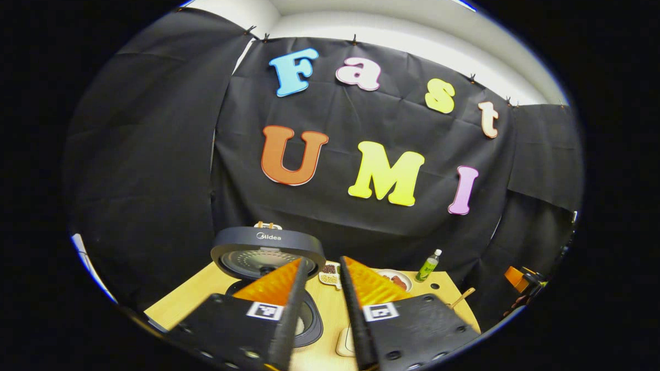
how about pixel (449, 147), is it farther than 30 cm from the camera yes
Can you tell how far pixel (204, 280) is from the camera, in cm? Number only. 39.0
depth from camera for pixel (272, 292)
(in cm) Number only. 8.5
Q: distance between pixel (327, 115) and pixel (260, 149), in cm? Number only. 35.9
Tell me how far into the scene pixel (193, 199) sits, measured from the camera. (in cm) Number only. 66.3
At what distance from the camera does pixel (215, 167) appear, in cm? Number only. 77.3
